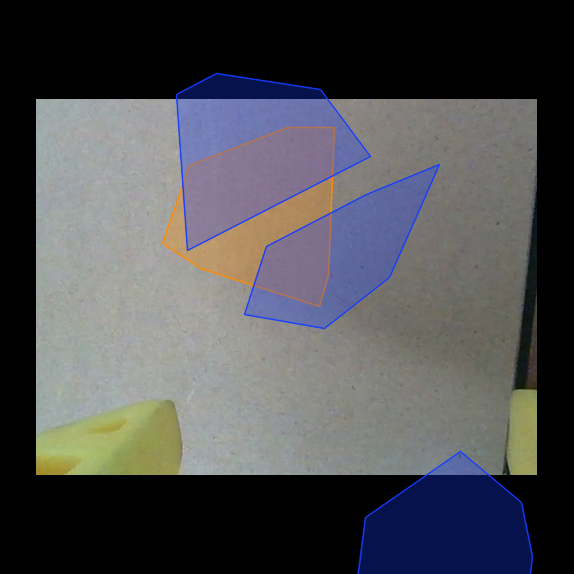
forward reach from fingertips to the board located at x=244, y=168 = 0.073 m
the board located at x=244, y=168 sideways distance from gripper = 0.028 m to the left
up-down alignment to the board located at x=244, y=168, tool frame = 0.026 m up
